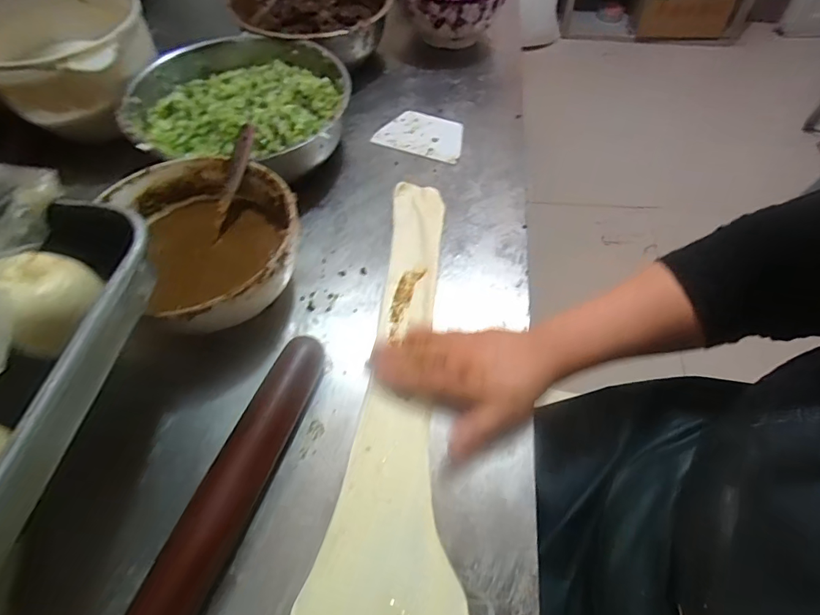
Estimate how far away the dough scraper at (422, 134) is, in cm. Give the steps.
Endpoints: (375, 132), (461, 154)
Actual span ≈ 11.5 cm
Apparent span = √((461 - 375)² + (154 - 132)²) = 89 px
Focal length ≈ 440 px
Depth = focal length × actual span / apparent span = 440 × 11.5 / 89 = 56.9 cm
